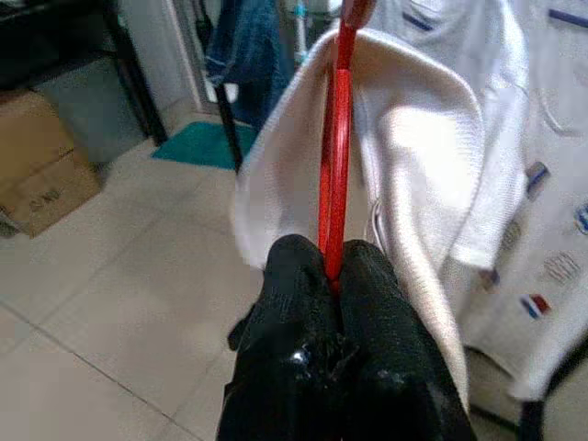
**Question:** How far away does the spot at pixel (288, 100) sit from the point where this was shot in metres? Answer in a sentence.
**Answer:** The camera is 0.112 m from the spot at pixel (288, 100).

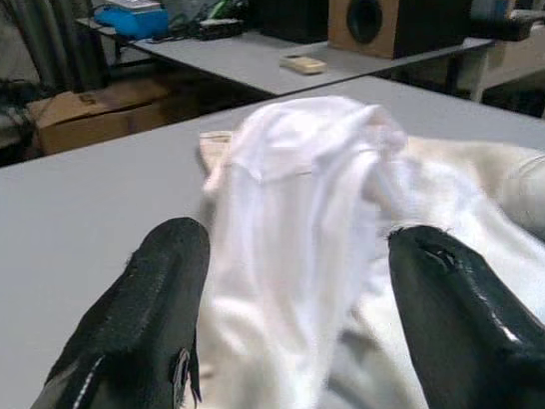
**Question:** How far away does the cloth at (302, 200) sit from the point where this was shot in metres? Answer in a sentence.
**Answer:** The camera is 0.235 m from the cloth at (302, 200).

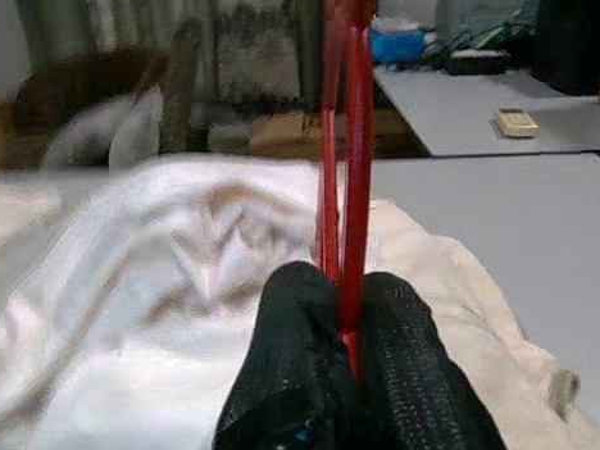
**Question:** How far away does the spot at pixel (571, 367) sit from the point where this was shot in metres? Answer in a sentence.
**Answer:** The camera is 0.347 m from the spot at pixel (571, 367).

